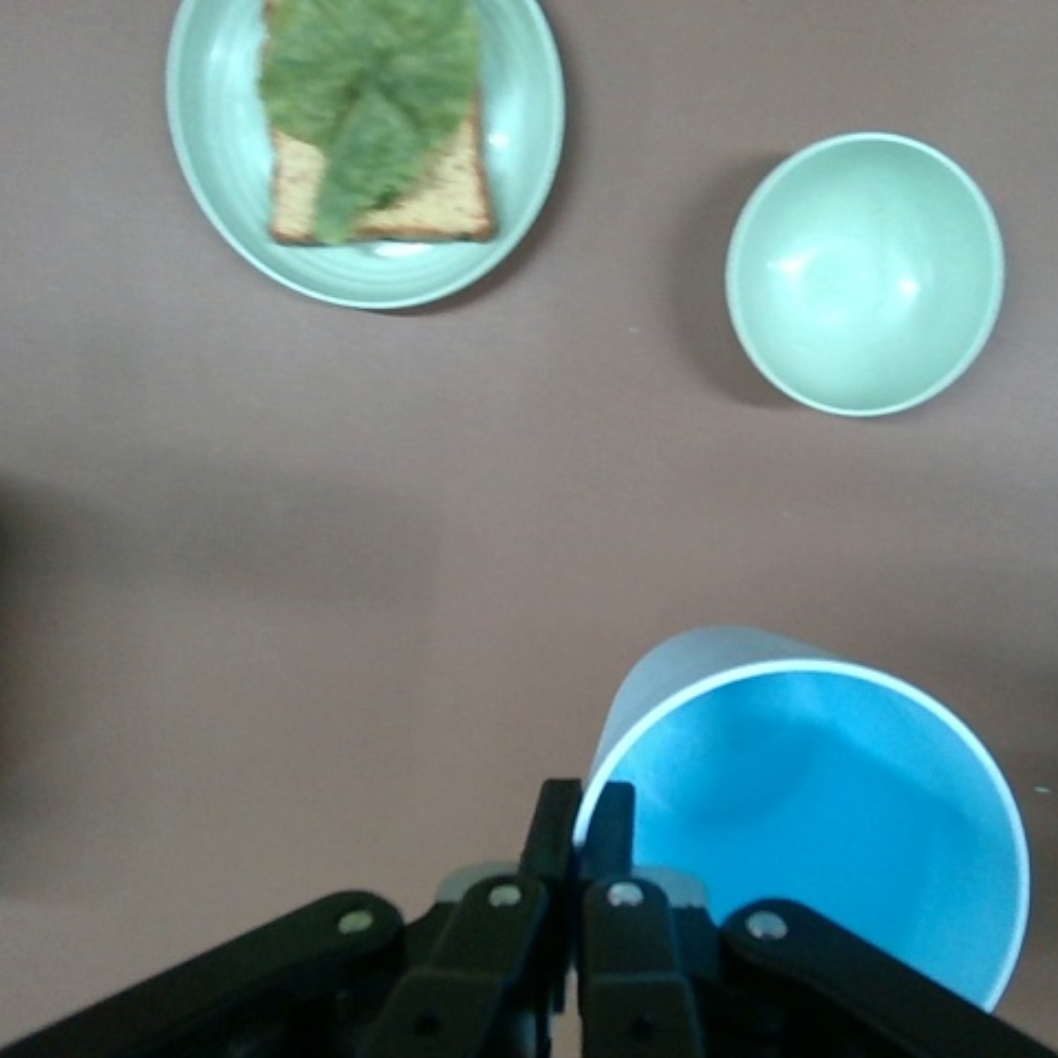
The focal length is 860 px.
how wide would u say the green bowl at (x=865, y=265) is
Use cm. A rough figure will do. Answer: 13 centimetres
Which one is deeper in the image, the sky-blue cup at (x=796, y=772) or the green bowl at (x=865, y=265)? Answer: the green bowl
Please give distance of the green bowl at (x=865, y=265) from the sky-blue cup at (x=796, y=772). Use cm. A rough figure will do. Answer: 32 centimetres
